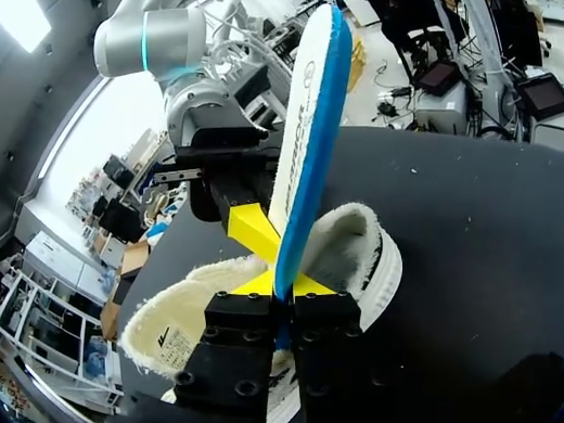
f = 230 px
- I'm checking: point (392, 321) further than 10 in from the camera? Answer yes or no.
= No.
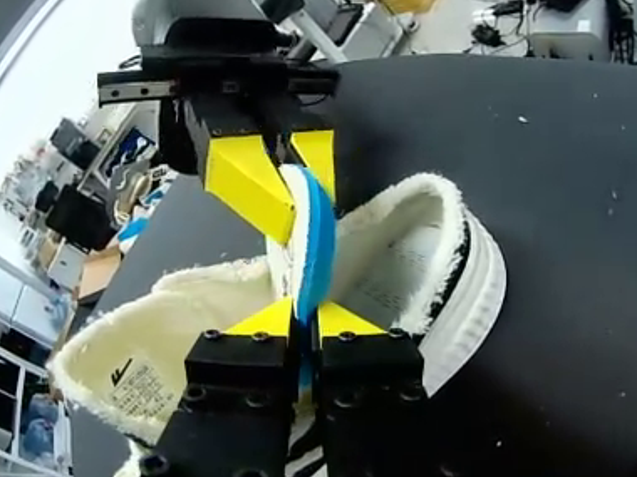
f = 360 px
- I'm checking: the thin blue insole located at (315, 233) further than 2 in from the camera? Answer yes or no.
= Yes.
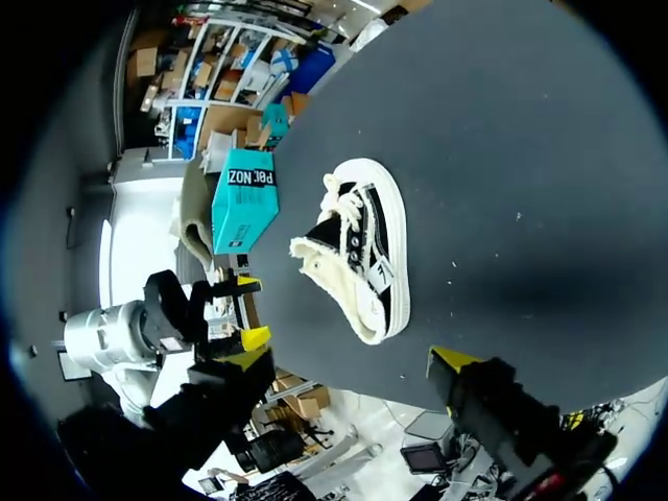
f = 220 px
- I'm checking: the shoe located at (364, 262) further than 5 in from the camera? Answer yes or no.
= Yes.
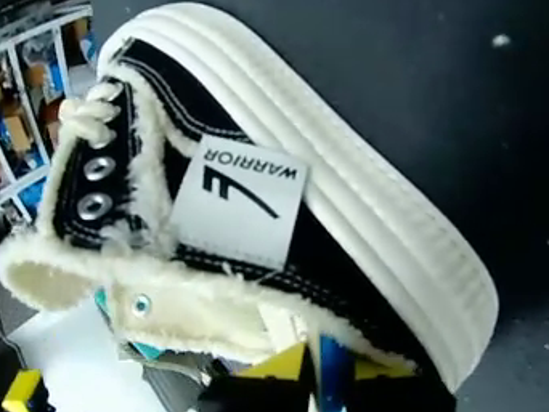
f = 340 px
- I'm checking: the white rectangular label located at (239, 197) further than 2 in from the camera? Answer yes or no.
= Yes.
